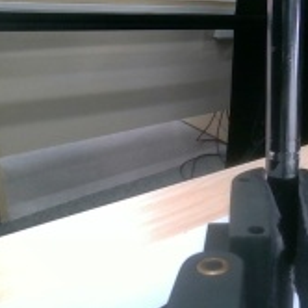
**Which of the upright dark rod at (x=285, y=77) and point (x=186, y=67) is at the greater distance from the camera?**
Point (x=186, y=67).

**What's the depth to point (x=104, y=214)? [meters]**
Close to 0.408 meters.

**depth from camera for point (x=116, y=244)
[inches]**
Roughly 14.3 inches from the viewpoint.

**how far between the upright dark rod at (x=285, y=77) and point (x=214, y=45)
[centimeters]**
Looks like 171.3 centimeters.

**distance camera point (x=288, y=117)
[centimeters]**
Point (x=288, y=117) sits about 9.1 centimeters away.

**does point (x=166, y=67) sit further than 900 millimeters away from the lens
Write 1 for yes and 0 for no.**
1

